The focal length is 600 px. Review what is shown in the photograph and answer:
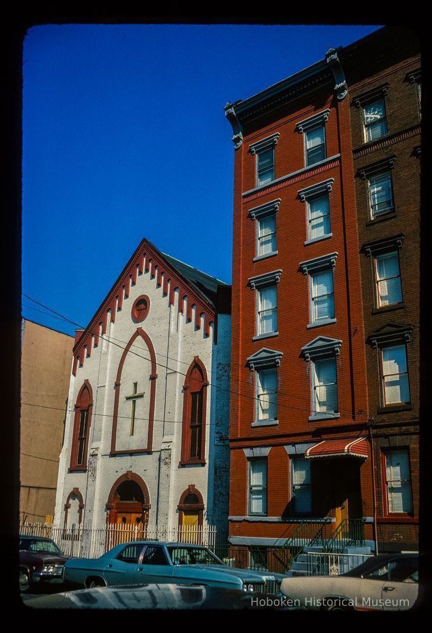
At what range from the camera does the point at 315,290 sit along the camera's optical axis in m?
25.1

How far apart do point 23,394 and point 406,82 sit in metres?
26.6

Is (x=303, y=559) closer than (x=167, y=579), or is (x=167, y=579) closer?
(x=167, y=579)

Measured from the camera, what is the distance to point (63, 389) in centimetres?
3819

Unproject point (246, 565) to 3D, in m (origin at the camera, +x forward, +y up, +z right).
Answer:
(23.36, -9.75, 1.18)

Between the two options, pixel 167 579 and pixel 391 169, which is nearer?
pixel 167 579

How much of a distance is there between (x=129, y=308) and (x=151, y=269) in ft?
8.39

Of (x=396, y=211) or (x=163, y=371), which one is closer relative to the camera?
(x=396, y=211)

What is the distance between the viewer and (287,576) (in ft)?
40.8

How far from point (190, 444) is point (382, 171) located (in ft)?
49.0

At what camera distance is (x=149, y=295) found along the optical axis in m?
32.9

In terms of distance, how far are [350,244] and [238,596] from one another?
1964 cm

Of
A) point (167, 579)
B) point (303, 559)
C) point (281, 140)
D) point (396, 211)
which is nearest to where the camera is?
point (167, 579)

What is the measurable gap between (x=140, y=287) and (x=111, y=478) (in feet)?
34.4

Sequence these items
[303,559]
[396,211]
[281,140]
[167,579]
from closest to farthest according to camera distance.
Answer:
[167,579] < [303,559] < [396,211] < [281,140]

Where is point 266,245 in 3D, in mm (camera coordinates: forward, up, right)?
(27719, 3298, 2369)

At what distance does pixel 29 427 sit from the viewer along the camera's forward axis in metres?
35.6

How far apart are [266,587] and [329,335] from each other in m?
13.1

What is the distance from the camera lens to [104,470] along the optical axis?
3155 centimetres

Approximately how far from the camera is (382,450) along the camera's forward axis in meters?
21.0

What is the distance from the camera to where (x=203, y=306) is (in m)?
29.7

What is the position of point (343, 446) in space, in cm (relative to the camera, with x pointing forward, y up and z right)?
(2089, -456, 449)

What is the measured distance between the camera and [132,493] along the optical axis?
3003 cm
